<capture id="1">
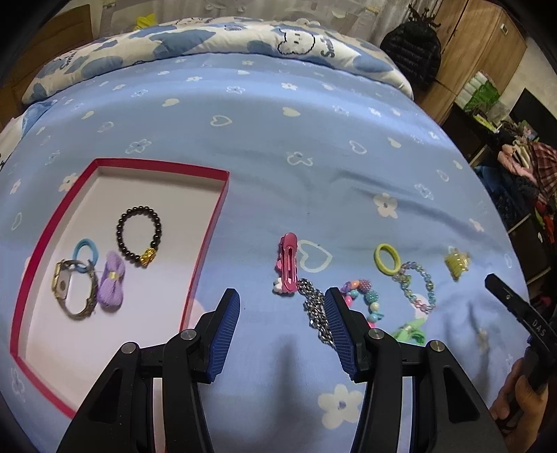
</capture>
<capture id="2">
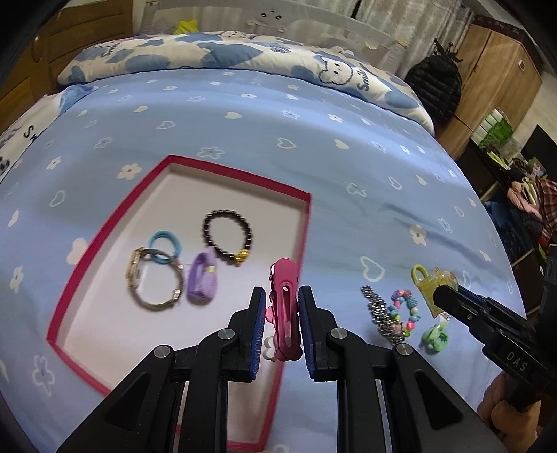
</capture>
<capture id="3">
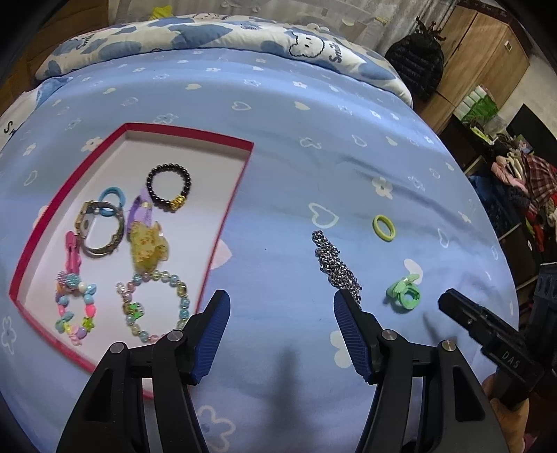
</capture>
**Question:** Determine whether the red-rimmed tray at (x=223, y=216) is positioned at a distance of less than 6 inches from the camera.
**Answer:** nope

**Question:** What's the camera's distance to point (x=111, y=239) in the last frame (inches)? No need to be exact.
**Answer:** 6 inches

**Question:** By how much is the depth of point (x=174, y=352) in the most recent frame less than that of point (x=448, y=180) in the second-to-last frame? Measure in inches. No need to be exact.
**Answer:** 18 inches

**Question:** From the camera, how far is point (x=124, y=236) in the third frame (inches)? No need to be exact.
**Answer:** 7 inches

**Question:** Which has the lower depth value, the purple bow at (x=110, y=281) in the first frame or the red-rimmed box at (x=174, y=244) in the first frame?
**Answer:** the purple bow

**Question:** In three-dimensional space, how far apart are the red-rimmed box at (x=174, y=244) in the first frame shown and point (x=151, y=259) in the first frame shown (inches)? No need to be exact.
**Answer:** 1 inch

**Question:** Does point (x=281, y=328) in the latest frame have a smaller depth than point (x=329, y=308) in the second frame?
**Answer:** yep

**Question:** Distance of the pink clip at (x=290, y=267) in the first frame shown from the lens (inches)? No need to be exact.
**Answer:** 8 inches

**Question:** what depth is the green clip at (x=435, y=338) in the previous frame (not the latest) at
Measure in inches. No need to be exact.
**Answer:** 8 inches

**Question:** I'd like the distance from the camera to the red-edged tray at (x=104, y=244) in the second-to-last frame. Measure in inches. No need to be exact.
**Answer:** 7 inches

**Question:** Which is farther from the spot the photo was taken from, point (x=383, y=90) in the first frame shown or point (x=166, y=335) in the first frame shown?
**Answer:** point (x=383, y=90) in the first frame shown

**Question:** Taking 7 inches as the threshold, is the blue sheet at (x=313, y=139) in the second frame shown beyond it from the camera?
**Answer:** yep

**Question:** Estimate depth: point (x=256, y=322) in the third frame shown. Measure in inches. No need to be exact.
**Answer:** 7 inches

